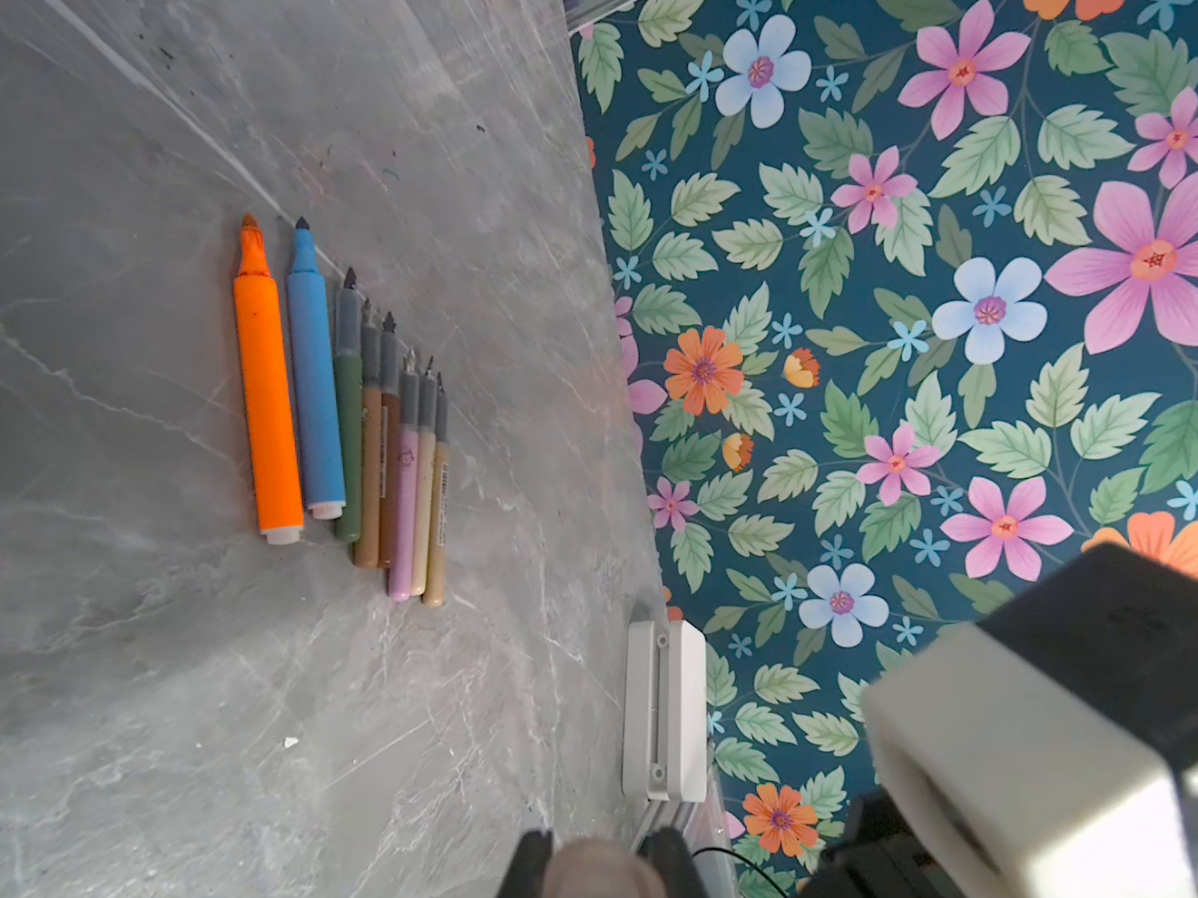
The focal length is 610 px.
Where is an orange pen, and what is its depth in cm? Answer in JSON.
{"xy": [257, 290], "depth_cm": 23.8}
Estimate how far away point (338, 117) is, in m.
0.304
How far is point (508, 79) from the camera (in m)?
0.473
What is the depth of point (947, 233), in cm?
55.8
